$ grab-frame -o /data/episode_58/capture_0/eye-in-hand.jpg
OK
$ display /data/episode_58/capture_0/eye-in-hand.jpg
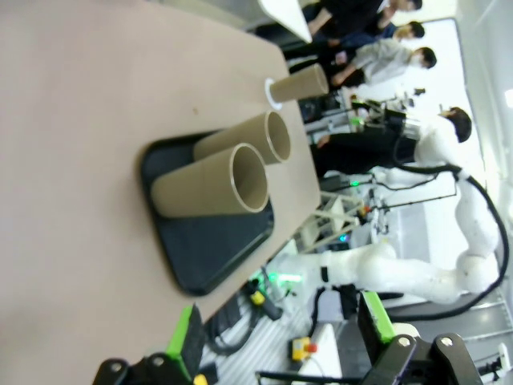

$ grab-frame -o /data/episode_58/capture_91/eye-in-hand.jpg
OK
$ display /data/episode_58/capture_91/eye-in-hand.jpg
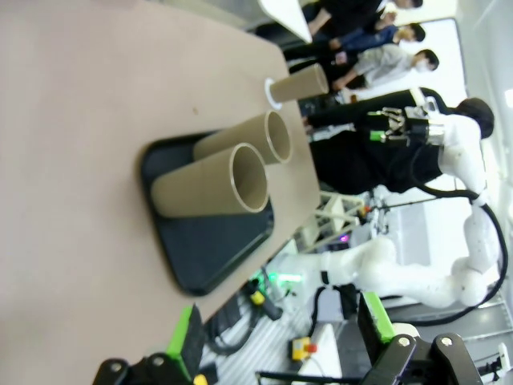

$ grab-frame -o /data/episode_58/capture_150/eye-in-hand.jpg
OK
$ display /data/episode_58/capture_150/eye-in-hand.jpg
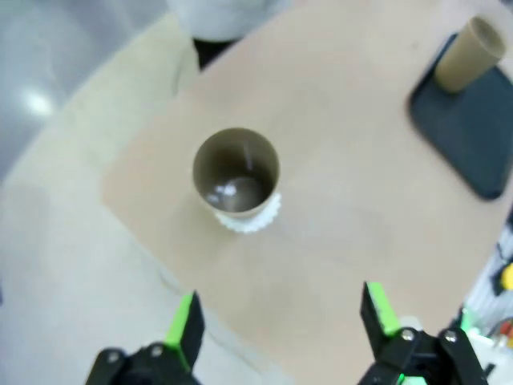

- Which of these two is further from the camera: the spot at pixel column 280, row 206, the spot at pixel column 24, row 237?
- Between the spot at pixel column 280, row 206 and the spot at pixel column 24, row 237, the greater distance from the camera belongs to the spot at pixel column 24, row 237.
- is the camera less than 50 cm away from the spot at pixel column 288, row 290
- Yes
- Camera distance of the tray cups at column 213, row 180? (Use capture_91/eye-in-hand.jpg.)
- The tray cups at column 213, row 180 have a depth from the camera of 34.0 cm.
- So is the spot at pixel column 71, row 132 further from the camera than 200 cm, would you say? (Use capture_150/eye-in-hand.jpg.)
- No
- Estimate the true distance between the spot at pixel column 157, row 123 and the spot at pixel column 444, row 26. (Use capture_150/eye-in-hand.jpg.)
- The actual distance between the spot at pixel column 157, row 123 and the spot at pixel column 444, row 26 is close to 66.9 cm.
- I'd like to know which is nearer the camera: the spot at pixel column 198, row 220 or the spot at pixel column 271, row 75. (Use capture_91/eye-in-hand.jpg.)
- Of the spot at pixel column 198, row 220 and the spot at pixel column 271, row 75, nearest the camera position is the spot at pixel column 198, row 220.
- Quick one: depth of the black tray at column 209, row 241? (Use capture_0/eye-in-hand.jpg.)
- The scene depth at the black tray at column 209, row 241 is 51.2 cm.
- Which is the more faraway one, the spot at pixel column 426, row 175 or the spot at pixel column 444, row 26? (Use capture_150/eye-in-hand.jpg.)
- Of the pair the spot at pixel column 426, row 175 and the spot at pixel column 444, row 26, the one farther out is the spot at pixel column 444, row 26.
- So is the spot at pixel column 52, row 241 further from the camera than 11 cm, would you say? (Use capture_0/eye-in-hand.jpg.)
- Yes
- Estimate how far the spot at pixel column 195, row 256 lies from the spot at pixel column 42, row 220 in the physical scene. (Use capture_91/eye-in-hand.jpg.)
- Taking depth into account, the spot at pixel column 42, row 220 and the spot at pixel column 195, row 256 are 26.2 cm apart.
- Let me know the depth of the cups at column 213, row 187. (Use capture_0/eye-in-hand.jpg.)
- The estimated depth of the cups at column 213, row 187 from the camera is 34.1 cm.
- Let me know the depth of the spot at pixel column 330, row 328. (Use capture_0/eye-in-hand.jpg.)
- From where the picture was taken, the spot at pixel column 330, row 328 is about 117.8 cm away.
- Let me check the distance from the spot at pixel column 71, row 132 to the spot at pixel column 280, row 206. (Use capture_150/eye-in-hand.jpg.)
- A string stretched from the spot at pixel column 71, row 132 to the spot at pixel column 280, row 206 would measure 145.6 cm.
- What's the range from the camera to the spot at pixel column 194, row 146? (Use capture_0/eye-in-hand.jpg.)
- The spot at pixel column 194, row 146 sits 51.3 cm from the camera.
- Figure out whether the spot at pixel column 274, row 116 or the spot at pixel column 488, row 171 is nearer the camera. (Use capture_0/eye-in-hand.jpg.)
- Of the spot at pixel column 488, row 171 and the spot at pixel column 274, row 116, the lower depth value goes to the spot at pixel column 274, row 116.
